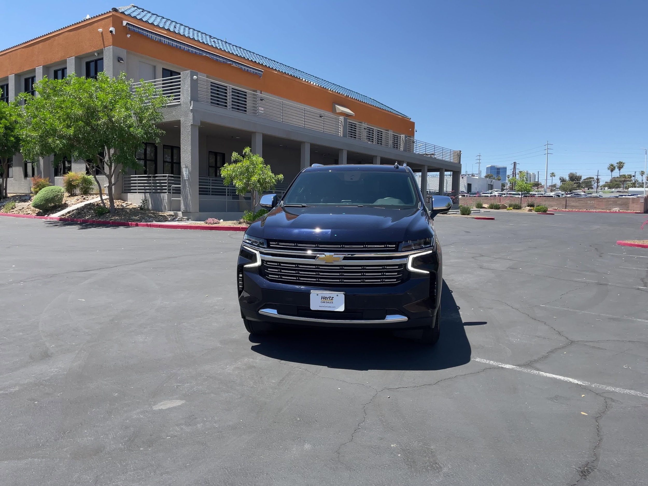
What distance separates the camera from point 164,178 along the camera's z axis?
914 inches

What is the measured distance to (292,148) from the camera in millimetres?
34281

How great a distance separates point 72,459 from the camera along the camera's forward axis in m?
2.89

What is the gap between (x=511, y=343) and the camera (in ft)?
17.3

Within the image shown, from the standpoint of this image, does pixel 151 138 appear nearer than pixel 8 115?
Yes

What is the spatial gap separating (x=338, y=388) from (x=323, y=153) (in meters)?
34.2

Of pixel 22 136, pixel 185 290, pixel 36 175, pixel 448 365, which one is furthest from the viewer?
pixel 36 175

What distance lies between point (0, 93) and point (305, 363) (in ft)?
120

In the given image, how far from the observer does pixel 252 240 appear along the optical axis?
15.5 feet

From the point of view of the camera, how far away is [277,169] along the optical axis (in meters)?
34.5

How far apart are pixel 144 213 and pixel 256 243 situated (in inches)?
734

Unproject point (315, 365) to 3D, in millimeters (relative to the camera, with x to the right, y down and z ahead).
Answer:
(-84, 1143, 4488)

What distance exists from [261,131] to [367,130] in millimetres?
16444

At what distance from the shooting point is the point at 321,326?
437 centimetres

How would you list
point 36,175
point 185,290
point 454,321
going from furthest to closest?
point 36,175 > point 185,290 > point 454,321

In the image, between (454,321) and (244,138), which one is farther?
(244,138)

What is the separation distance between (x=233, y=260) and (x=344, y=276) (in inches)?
267

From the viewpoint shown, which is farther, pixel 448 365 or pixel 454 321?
pixel 454 321

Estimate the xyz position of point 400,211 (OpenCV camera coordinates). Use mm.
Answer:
(850, -351, 5316)

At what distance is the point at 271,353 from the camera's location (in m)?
4.79

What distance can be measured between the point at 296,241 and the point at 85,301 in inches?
158

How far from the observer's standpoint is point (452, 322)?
6.03m

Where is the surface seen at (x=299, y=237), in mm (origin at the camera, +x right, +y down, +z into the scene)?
(-230, -55, 4449)
